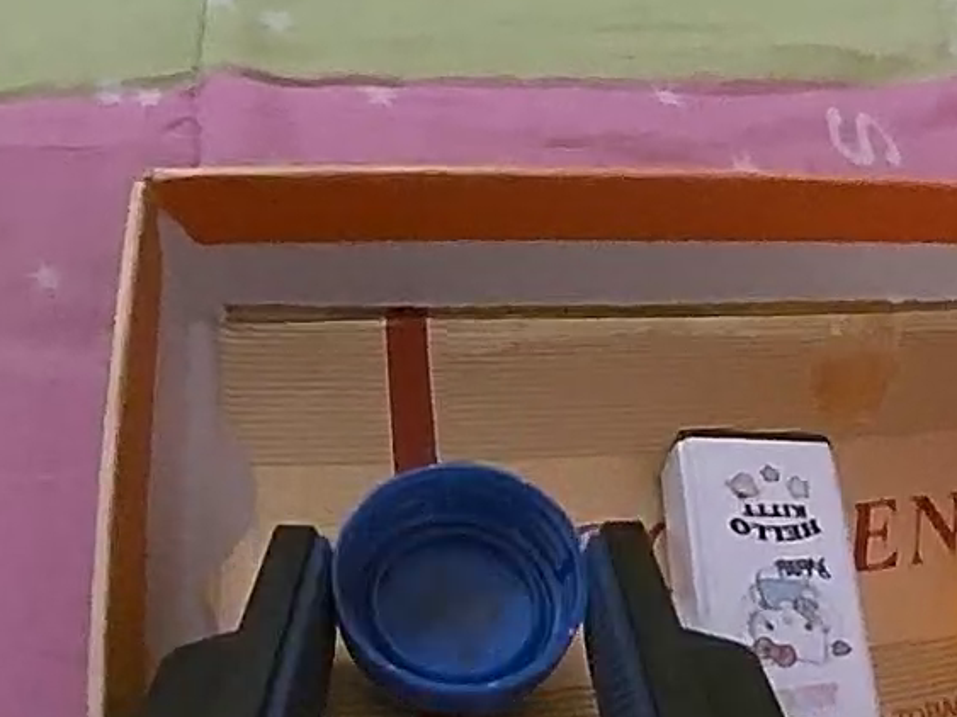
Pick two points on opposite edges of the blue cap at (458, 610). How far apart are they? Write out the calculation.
Physical span ~ 3.0 cm
Endpoints: (458, 464), (458, 714)
Apparent span = 714 - 464 = 250 px
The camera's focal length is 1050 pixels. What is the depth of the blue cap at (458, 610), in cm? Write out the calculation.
Distance from the camera = focal length * physical span / apparent span = 1050 * 3.0 / 250 = 12.6 cm
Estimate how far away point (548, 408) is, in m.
0.156
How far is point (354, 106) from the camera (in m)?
0.192
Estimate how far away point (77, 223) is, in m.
0.168
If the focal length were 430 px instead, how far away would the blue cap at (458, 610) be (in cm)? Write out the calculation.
Distance from the camera = focal length * physical span / apparent span = 430 * 3.0 / 250 = 5.2 cm
